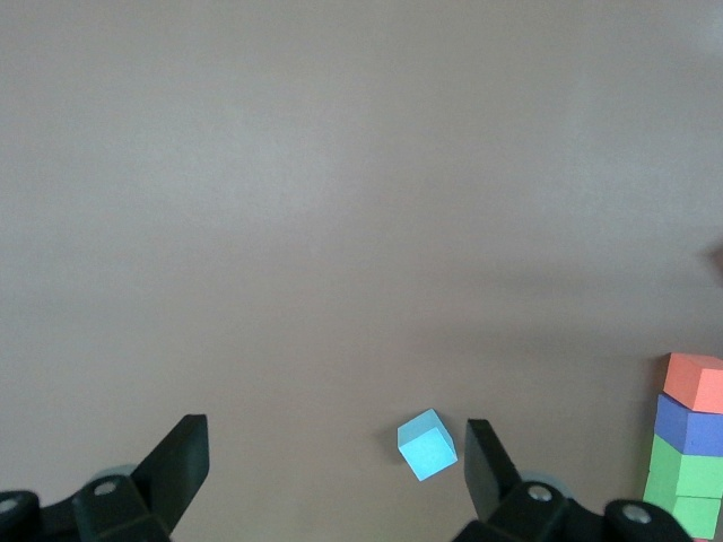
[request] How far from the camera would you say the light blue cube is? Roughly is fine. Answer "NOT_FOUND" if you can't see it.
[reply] 60 cm
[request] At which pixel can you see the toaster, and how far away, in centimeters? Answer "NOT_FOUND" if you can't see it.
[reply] NOT_FOUND
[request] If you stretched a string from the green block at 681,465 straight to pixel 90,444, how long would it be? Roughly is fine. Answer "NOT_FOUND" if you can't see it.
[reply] 87 cm
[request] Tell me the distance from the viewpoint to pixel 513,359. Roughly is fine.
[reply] 64 cm
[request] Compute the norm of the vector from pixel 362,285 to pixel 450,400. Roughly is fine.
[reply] 22 cm
